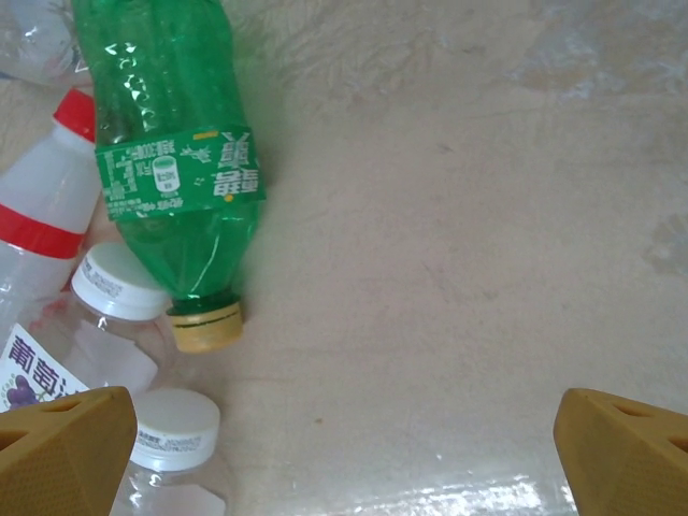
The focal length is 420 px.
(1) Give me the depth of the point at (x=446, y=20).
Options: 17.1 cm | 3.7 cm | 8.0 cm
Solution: 17.1 cm
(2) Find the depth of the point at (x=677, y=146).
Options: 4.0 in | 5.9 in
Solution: 5.9 in
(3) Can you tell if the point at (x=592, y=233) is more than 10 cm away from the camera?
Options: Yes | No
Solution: Yes
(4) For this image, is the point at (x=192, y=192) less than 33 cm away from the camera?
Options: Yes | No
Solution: Yes
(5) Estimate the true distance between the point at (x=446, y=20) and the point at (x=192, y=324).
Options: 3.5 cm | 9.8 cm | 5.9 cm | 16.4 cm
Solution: 16.4 cm
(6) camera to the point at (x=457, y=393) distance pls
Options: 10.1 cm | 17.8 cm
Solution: 17.8 cm
